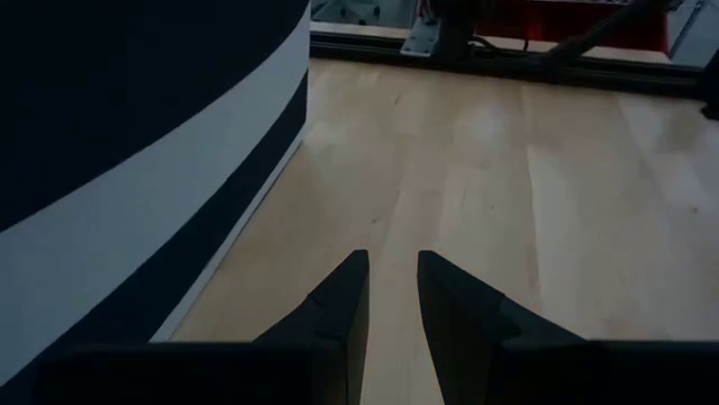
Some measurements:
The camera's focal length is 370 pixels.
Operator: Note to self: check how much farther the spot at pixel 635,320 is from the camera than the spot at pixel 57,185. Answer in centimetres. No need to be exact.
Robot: Looks like 13 cm.
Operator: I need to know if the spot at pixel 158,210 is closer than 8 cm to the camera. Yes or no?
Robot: no
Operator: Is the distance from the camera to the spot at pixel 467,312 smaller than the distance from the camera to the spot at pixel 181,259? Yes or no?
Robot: yes
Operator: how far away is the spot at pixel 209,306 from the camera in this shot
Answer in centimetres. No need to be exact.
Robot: Maybe 27 cm.
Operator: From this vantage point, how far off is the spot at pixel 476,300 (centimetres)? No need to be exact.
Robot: 7 cm from the camera.
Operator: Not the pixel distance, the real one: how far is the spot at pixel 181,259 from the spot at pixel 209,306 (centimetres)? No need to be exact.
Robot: Somewhere around 6 cm.
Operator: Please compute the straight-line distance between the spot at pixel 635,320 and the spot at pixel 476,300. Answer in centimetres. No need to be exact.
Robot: My estimate is 26 cm.
